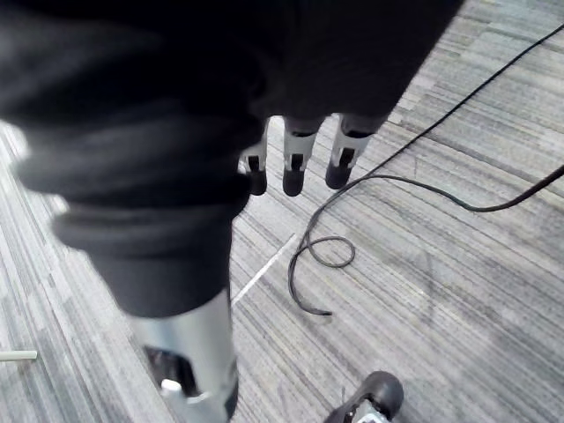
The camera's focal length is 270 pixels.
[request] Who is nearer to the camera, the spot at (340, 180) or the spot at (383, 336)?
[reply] spot at (340, 180)
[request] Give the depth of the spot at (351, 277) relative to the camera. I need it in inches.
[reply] 19.0
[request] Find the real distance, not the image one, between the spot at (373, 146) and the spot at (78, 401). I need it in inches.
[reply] 33.0
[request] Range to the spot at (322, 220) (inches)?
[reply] 21.2
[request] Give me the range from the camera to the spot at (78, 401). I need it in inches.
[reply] 22.6
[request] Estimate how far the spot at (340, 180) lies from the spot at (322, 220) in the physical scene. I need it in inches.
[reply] 14.7
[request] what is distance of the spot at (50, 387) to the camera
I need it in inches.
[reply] 24.1
